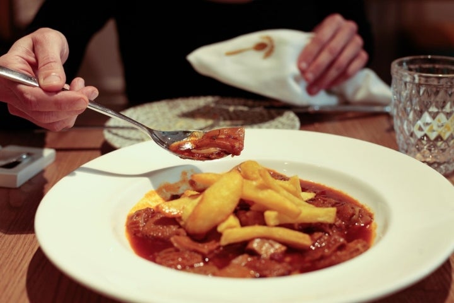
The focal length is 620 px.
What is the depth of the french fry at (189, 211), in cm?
47.8
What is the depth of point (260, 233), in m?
0.455
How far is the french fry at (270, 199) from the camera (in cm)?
46.1
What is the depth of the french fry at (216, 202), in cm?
46.1
